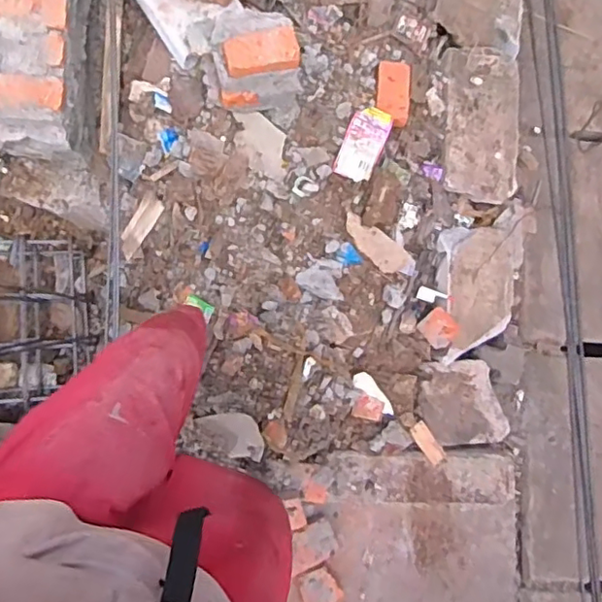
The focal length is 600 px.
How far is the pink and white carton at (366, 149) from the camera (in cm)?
149.2
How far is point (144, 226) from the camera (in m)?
1.534
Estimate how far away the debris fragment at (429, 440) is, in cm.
145.5
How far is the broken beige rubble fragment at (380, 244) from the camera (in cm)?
149.6
